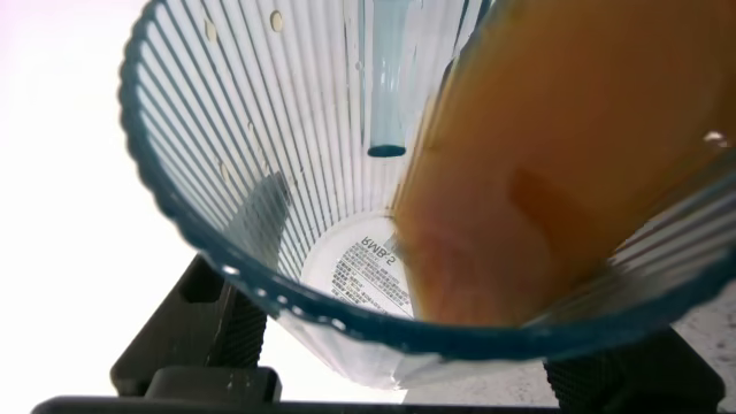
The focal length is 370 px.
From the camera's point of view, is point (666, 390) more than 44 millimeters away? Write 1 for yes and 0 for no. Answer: 1
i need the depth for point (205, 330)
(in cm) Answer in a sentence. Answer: The estimated depth of point (205, 330) from the camera is 7.3 centimeters.
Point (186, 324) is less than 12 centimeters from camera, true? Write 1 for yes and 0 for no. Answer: 1
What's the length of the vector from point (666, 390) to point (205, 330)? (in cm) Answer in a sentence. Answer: Taking depth into account, point (666, 390) and point (205, 330) are 8.5 centimeters apart.
